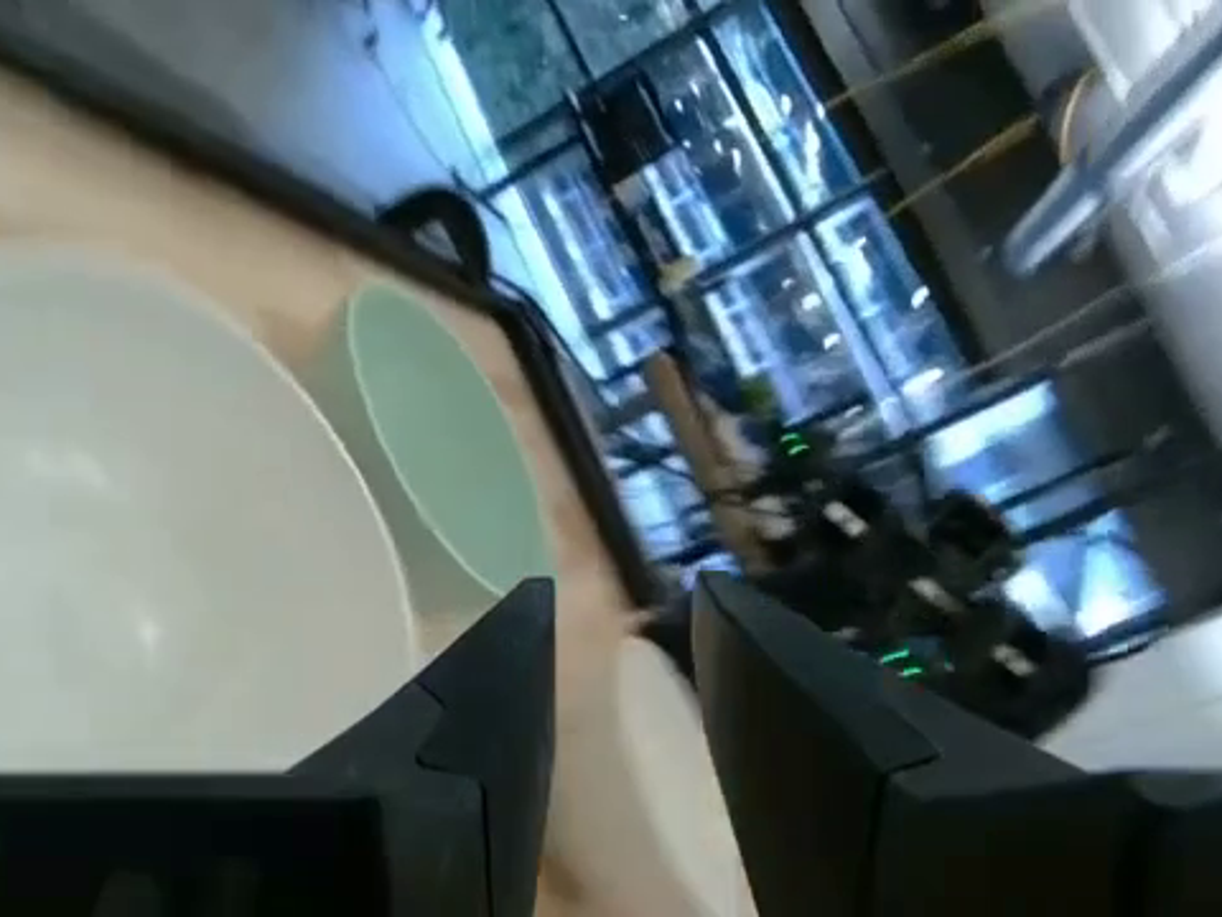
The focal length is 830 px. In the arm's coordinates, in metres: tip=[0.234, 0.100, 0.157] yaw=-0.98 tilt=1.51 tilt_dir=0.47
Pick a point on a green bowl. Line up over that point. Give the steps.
Green bowl: at (449, 472)
Spot straight below the gripper: left of the image
Gap right in the image ≈ 0.087 m
Gap up in the image ≈ 0.280 m
Image right, in the arm's axes = (cos(yaw), sin(yaw)) = (cos(-0.98), sin(-0.98)) = (0.557, -0.830)
Image up, in the arm's axes = (-sin(yaw), cos(yaw)) = (0.830, 0.557)
Move = gap right * image right + gap up * image up = 0.087 * (0.557, -0.830) + 0.280 * (0.830, 0.557) = (0.281, 0.084) m
Target = tip + move = (0.234, 0.100) + (0.281, 0.084) = (0.515, 0.184) m
Length of the move = sqrt(0.281^2 + 0.084^2) = 0.293 m
Lined up to begin with (within 0.02 m)? 0.293 >= 0.02, so no
